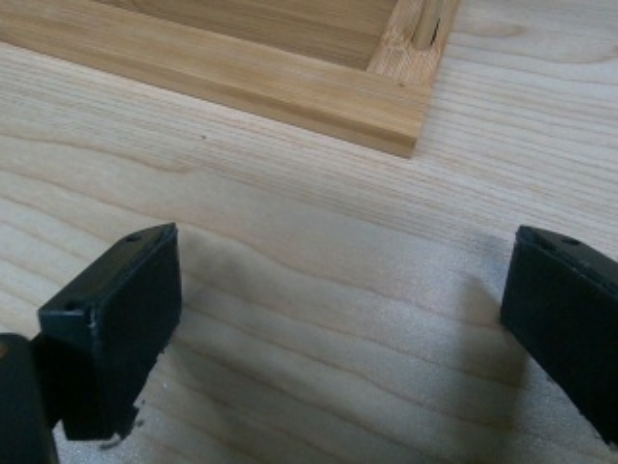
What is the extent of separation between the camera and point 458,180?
0.397 feet

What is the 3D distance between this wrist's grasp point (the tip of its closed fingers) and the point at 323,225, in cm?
0.9

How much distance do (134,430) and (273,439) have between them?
0.03 meters

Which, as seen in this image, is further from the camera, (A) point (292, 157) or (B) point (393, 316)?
(A) point (292, 157)

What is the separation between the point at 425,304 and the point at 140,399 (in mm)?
70

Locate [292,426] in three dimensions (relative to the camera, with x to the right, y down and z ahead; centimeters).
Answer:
(-0.4, 4.2, 9.0)

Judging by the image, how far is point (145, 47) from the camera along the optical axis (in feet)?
0.43

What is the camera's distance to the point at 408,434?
90mm

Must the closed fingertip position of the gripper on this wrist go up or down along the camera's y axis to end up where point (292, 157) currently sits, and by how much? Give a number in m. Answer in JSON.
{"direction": "up", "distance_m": 0.028}

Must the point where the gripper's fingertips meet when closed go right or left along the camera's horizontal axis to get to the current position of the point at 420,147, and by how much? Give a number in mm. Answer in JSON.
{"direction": "right", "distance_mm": 27}

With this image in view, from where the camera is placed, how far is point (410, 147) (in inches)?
4.73

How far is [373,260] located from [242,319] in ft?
0.12

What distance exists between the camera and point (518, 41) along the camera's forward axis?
149 millimetres

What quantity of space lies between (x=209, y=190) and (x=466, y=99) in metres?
0.09

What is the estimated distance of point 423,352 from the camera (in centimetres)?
9.8

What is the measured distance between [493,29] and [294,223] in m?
0.11

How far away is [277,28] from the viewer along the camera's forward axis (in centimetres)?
14.2

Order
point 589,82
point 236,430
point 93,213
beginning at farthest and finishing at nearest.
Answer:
point 589,82 → point 93,213 → point 236,430

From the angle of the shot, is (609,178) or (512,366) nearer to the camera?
(512,366)

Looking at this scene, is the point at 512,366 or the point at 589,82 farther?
the point at 589,82

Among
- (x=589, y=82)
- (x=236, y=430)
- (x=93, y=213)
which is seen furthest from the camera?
(x=589, y=82)

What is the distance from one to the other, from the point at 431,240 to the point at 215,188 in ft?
0.20

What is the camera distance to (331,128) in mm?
125

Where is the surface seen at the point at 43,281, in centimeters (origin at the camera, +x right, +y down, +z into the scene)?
(-6.7, 1.2, 10.5)

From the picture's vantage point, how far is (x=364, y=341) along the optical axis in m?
0.10

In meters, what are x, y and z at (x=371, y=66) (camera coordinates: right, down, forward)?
(0.019, -0.050, 0.128)

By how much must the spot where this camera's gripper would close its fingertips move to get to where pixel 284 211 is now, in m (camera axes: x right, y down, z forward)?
(-0.013, -0.012, 0.003)
